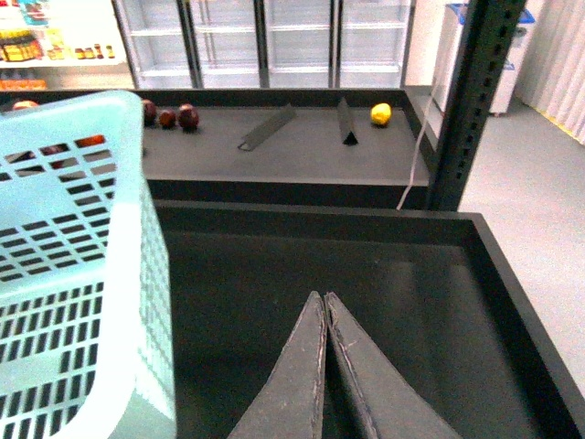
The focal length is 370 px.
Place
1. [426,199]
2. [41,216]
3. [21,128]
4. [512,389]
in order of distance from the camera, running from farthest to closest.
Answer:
[426,199] > [512,389] > [41,216] > [21,128]

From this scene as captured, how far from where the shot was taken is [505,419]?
473mm

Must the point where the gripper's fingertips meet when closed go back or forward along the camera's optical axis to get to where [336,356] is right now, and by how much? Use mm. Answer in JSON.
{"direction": "back", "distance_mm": 19}

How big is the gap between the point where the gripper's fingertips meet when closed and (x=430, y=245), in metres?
0.717

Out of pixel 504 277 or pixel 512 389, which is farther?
pixel 504 277

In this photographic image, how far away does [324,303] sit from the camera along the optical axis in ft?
0.303

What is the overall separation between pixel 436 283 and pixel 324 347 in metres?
0.647

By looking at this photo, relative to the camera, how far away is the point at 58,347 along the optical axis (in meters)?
0.376

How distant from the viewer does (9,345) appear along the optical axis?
37.6 cm

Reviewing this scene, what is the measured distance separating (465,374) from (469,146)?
39.3 centimetres

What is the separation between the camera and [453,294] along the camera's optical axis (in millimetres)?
653

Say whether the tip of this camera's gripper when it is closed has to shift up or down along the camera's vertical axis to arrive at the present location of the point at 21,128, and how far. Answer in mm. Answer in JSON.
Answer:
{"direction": "up", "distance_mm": 105}

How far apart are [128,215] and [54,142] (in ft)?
0.540

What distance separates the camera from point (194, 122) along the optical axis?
125.3 cm

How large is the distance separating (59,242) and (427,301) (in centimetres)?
56.3

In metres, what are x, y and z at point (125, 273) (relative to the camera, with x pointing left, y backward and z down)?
(0.091, -0.197, 0.027)

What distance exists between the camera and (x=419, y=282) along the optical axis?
0.678 metres

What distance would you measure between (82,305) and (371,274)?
0.482 metres

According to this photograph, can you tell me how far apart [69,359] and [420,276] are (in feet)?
1.874

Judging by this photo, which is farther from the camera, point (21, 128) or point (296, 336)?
point (21, 128)

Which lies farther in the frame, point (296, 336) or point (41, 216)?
point (41, 216)

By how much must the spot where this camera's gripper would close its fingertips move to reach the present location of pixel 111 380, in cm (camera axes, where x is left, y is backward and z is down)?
(8.9, -6.1, 4.7)

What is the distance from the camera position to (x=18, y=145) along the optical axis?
31.8 centimetres

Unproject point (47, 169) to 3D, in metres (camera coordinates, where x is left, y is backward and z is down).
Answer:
(0.229, -0.337, -0.051)

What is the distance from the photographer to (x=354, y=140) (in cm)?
113.3

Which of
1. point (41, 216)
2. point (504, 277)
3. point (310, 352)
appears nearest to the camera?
point (310, 352)

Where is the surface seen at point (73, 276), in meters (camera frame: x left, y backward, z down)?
(0.254, -0.418, 0.061)
